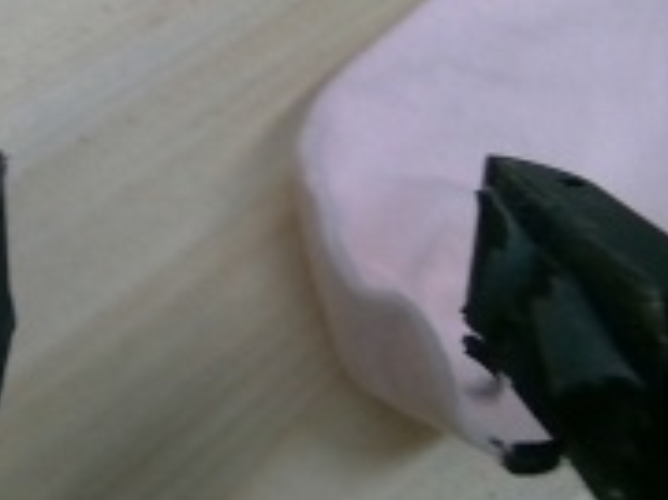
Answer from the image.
**What is the Euclidean distance between point [449, 423] and point [304, 371] (m)?**
0.024m

**what is distance of point [449, 423] to the camera
Report lengths in m.**
0.137m

**Hey, which is nearer the camera, point [304, 371] or point [640, 46]?**
Point [304, 371]

**Depth ordering question: point [453, 16] in front of point [259, 255] relative to the camera? True or false?**
False

